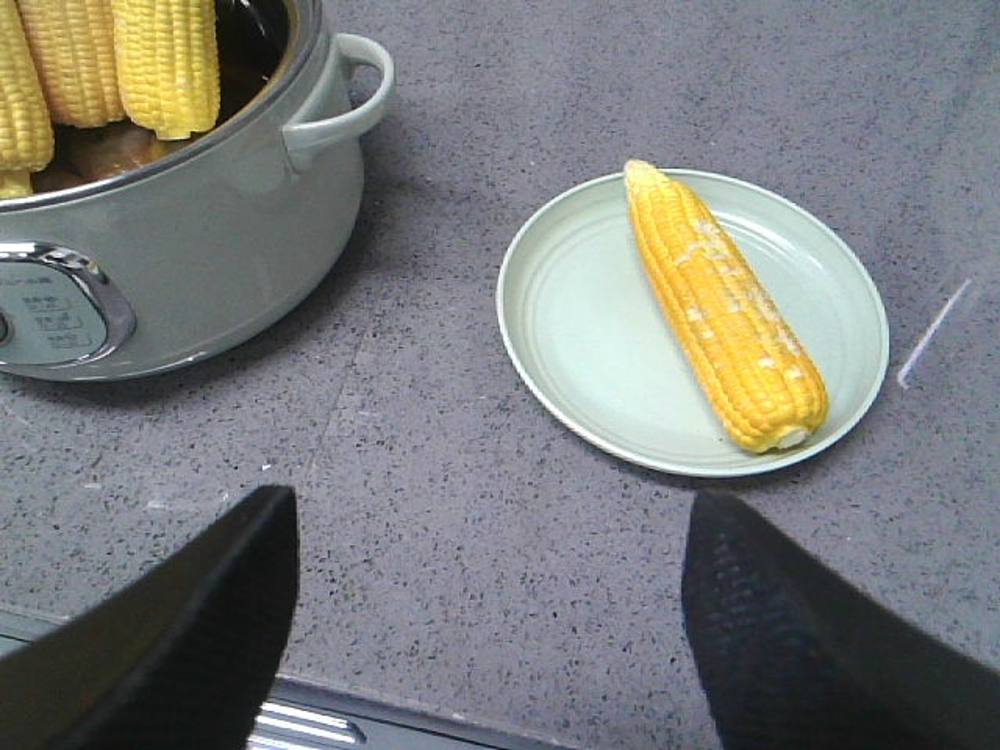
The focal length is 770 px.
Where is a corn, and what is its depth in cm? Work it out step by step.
Pixel: (761, 383)
Endpoints: (671, 327), (755, 278)
Apparent span = sqrt((755 - 671)^2 + (327 - 278)^2) = 97 px
Actual span ≈ 4.5 cm
Distance = focal length * actual span / apparent span = 770 * 4.5 / 97 = 35.7 cm
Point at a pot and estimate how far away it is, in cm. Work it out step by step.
Pixel: (150, 266)
Endpoints: (16, 372), (377, 45)
Apparent span = sqrt((377 - 16)^2 + (372 - 45)^2) = 487 px
Actual span ≈ 22.0 cm
Distance = focal length * actual span / apparent span = 770 * 22.0 / 487 = 34.8 cm
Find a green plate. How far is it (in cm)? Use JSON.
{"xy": [588, 339], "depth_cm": 40.7}
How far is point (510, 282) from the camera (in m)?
0.41
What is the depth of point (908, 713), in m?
0.07
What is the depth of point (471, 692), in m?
0.32
